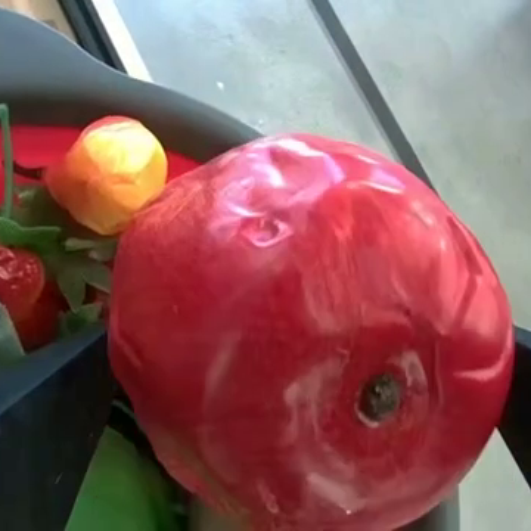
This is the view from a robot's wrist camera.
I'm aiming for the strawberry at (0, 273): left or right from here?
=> left
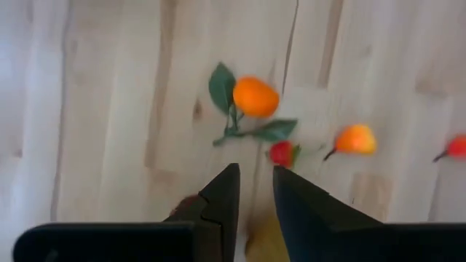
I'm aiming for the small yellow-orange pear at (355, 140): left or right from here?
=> right
